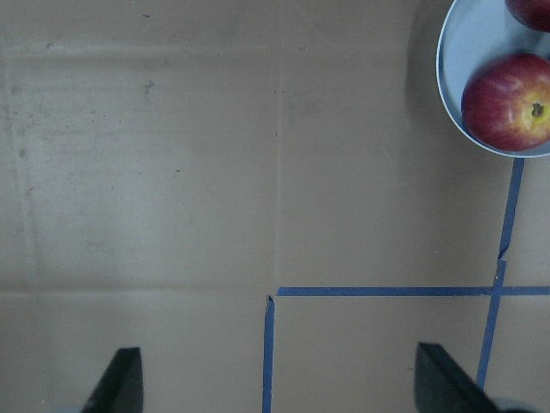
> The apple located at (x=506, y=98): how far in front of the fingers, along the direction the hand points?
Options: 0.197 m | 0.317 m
0.197 m
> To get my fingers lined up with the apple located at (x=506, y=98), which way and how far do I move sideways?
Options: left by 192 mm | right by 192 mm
right by 192 mm
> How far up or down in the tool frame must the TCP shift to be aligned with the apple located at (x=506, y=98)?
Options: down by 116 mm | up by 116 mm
up by 116 mm
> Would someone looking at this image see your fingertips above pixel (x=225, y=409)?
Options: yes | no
yes
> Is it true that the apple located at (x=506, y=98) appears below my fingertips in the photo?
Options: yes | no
no
